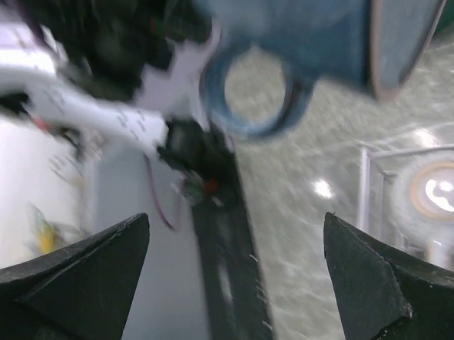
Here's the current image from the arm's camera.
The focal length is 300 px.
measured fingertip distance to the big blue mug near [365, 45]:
0.097 meters
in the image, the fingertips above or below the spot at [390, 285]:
above
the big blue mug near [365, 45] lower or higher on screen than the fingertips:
higher
